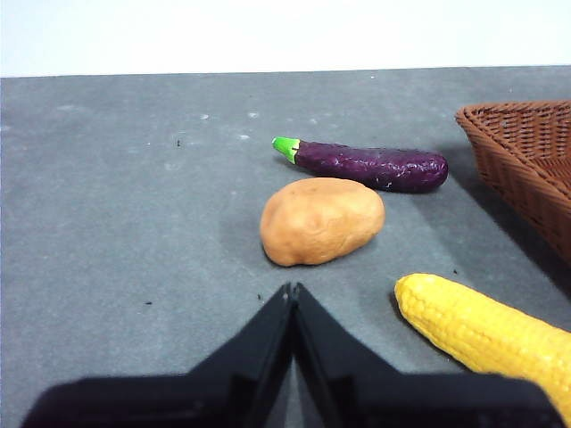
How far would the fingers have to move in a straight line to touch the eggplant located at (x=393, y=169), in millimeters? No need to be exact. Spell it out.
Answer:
two hundred seventy-one millimetres
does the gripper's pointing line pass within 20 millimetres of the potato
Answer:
nope
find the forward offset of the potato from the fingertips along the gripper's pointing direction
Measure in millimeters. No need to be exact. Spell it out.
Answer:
one hundred thirty-nine millimetres
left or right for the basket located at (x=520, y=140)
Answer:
right
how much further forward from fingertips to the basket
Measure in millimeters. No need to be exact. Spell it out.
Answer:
three hundred fourteen millimetres
